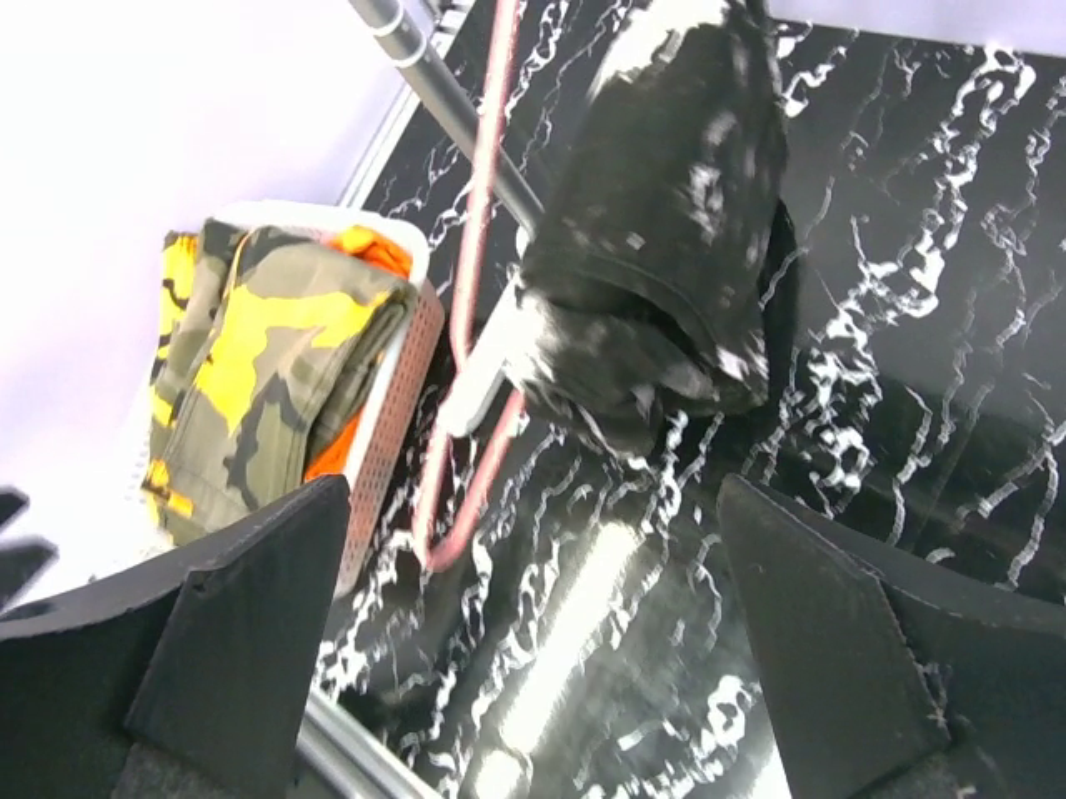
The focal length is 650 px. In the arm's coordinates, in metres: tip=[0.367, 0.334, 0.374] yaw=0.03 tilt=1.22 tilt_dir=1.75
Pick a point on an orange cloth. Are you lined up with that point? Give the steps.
Orange cloth: at (360, 242)
Where the gripper would land if it went straight down: (737, 580)
Gap right in the picture ≈ -0.249 m
Gap up in the picture ≈ 0.263 m
Picture right, in the arm's axes = (cos(yaw), sin(yaw)) = (cos(0.03), sin(0.03)) = (1.000, 0.030)
Picture up, in the arm's axes = (-sin(yaw), cos(yaw)) = (-0.030, 1.000)
Move = gap right × picture right + gap up × picture up = -0.249 × (1.000, 0.030) + 0.263 × (-0.030, 1.000) = (-0.257, 0.256) m
New position = tip + move = (0.367, 0.334) + (-0.257, 0.256) = (0.110, 0.590) m
Length of the move = √((-0.257)² + 0.256²) = 0.363 m
Lined up (within 0.02 m)? 0.363 ≥ 0.02, so no
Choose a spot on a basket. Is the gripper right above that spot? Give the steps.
Basket: at (405, 365)
Where the gripper would land if it went straight down: (737, 580)
Gap right in the picture ≈ -0.242 m
Gap up in the picture ≈ 0.177 m
Picture right, in the arm's axes = (cos(yaw), sin(yaw)) = (cos(0.03), sin(0.03)) = (1.000, 0.030)
Picture up, in the arm's axes = (-sin(yaw), cos(yaw)) = (-0.030, 1.000)
Move = gap right × picture right + gap up × picture up = -0.242 × (1.000, 0.030) + 0.177 × (-0.030, 1.000) = (-0.247, 0.170) m
New position = tip + move = (0.367, 0.334) + (-0.247, 0.170) = (0.120, 0.504) m
Length of the move = √((-0.247)² + 0.170²) = 0.300 m
Lined up (within 0.02 m)? 0.300 ≥ 0.02, so no
